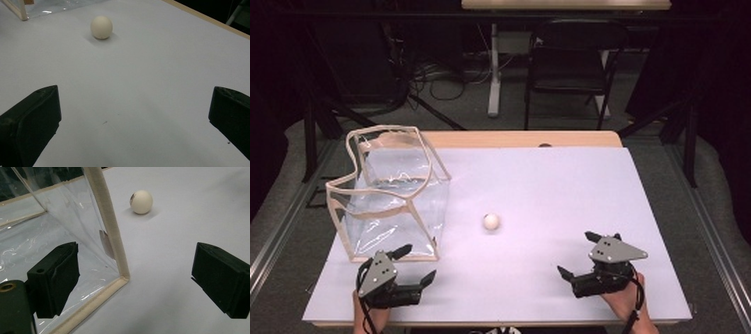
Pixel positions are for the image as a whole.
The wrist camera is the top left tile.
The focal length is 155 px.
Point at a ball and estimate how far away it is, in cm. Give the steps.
Pixel: (101, 27)
Edges: (90, 27), (112, 27)
Size in the image = 112 - 90 = 22 px
Physical size ≈ 3.9 cm
Distance = focal length * physical size / size in the image = 155 * 3.9 / 22 = 27.5 cm
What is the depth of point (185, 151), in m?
0.164
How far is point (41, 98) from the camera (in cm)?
7.1
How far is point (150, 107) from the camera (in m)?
0.196
